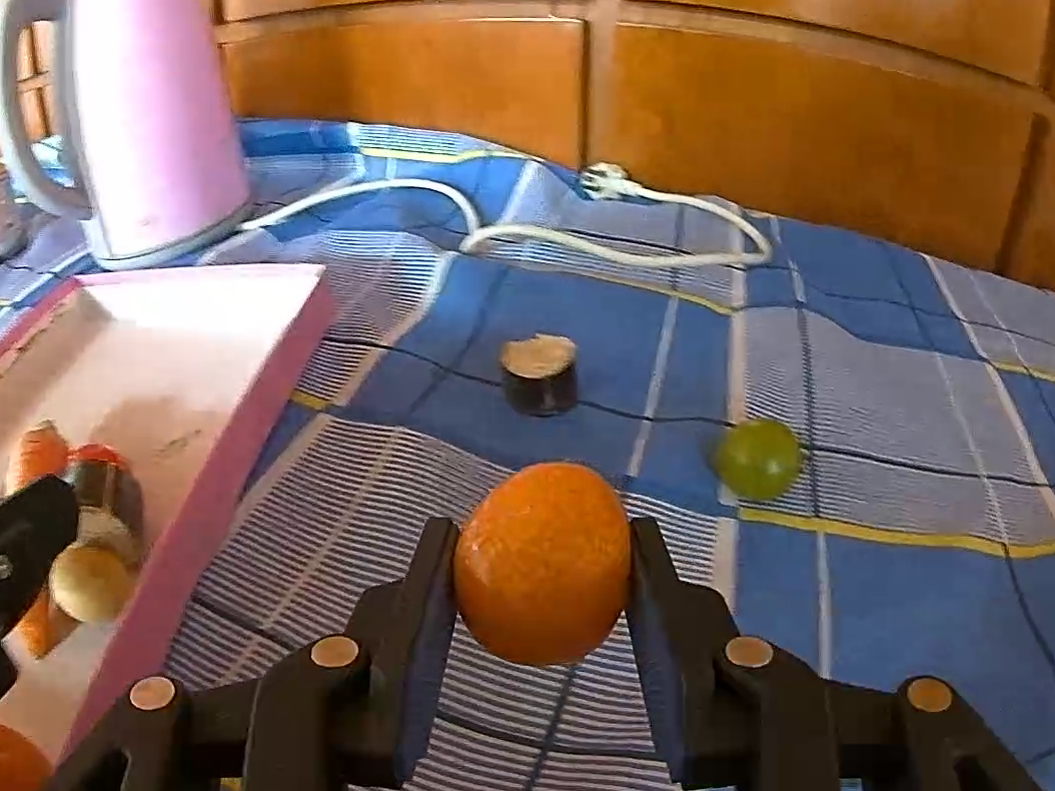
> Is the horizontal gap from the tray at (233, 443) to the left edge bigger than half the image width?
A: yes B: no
B
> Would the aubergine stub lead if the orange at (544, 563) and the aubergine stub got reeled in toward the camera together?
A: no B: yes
A
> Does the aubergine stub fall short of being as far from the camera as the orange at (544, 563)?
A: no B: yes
A
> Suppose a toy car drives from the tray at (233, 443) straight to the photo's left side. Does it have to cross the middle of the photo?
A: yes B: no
B
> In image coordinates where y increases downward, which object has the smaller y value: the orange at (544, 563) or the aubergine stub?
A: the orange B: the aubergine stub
B
